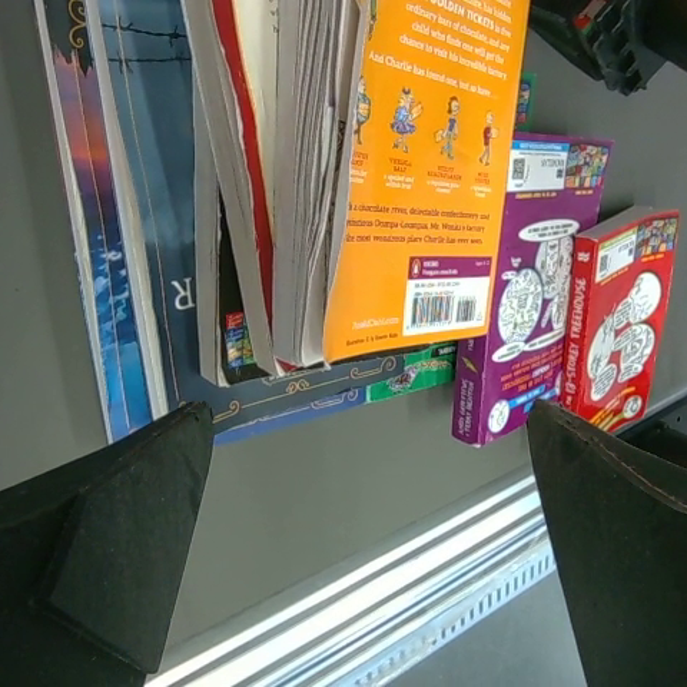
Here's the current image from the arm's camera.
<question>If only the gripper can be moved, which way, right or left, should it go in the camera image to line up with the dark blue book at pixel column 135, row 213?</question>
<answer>left</answer>
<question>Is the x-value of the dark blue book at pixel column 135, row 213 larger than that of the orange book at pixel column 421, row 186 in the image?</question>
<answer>no</answer>
